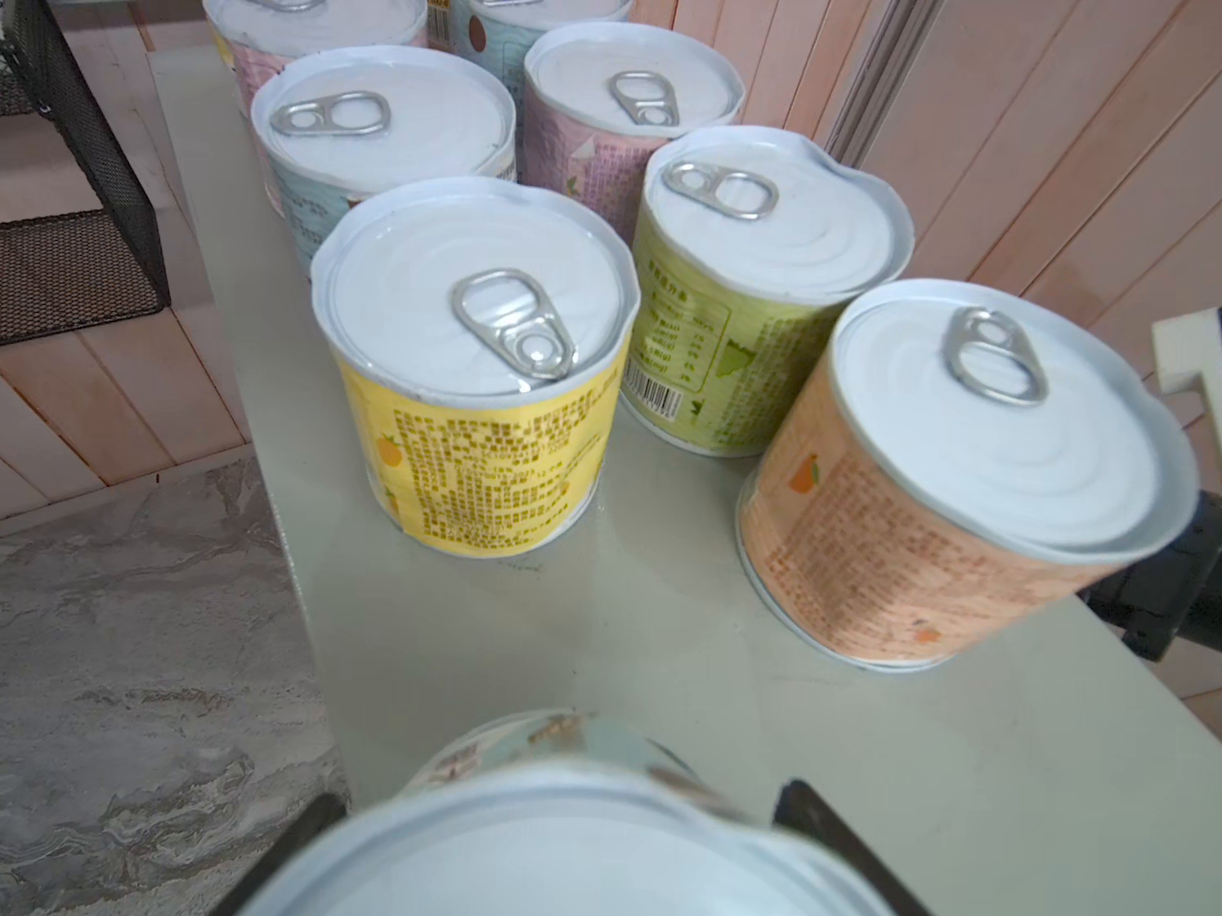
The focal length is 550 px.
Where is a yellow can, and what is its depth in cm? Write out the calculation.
Location: (473, 277)
Endpoints: (350, 406), (636, 311)
Size in pixels = √((636 − 350)² + (406 − 311)²) = 301 px
Physical size ≈ 6.8 cm
Distance from the camera = focal length × physical size ÷ size in pixels = 550 × 6.8 ÷ 301 = 12.4 cm
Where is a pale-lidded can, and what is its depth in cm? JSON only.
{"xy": [767, 233], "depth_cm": 15.1}
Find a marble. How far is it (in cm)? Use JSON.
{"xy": [60, 733], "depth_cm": 44.2}
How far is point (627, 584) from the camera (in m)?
0.161
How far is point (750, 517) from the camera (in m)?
0.163
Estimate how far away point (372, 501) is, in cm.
16.7
